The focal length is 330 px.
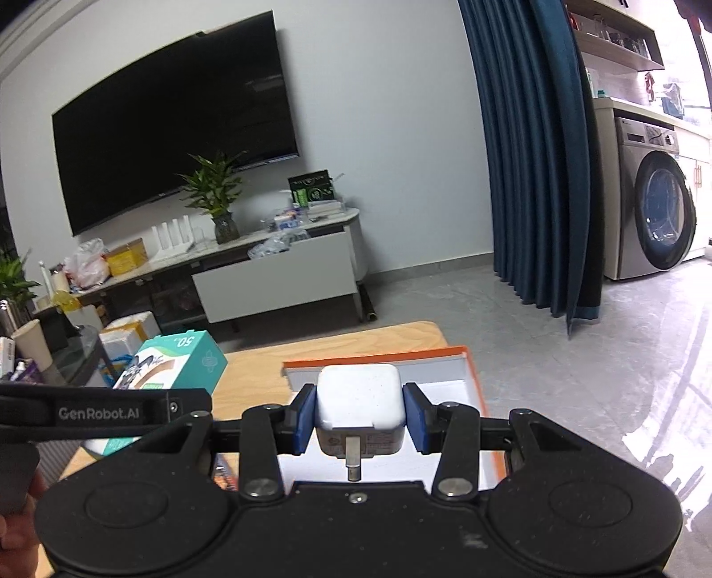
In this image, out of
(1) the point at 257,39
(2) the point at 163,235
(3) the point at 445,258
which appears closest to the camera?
(1) the point at 257,39

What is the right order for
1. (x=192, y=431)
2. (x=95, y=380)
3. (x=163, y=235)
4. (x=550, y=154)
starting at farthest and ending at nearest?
(x=163, y=235), (x=550, y=154), (x=95, y=380), (x=192, y=431)

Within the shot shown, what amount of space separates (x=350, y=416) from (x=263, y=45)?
5.482ft

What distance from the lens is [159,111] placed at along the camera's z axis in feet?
3.866

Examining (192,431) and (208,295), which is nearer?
(192,431)

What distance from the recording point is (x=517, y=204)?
3.987 ft

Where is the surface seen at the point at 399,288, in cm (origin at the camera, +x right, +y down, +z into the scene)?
(21.0, -12.0, 167.4)

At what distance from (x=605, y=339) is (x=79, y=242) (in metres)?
2.650

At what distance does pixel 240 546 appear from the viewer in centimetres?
4.0

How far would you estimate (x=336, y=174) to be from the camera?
4.885 feet

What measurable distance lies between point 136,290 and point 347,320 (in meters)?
0.989

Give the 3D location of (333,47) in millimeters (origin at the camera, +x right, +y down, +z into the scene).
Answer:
(-115, -1248, 1197)

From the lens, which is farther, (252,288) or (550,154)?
(252,288)

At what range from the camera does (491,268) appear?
1.697 metres

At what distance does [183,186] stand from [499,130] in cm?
147.3

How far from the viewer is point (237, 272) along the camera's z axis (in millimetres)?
1168

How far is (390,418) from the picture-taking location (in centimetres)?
11.7

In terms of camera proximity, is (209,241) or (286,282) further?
(209,241)

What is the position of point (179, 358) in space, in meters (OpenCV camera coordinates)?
(-0.108, 0.028, 0.178)

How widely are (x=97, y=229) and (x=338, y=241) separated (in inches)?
57.27

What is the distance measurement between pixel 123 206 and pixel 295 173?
94.2 centimetres

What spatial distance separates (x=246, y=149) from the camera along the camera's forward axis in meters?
1.332

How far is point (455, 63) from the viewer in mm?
1234
